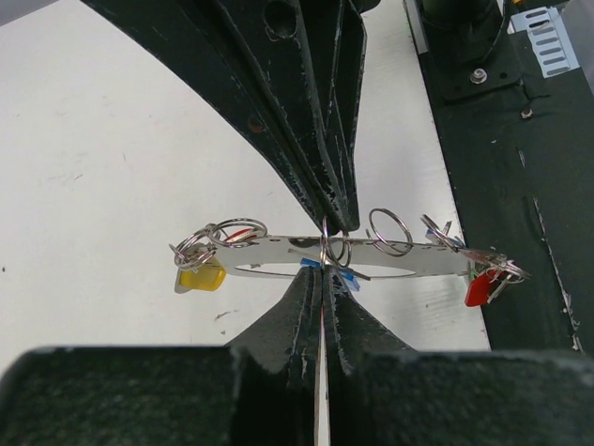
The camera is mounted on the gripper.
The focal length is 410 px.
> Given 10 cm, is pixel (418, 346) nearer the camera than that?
No.
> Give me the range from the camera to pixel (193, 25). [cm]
10.3
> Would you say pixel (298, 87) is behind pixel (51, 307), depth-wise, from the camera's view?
No.
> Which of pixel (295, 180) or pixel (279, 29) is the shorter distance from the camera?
pixel (279, 29)
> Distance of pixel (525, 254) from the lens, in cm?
31.3
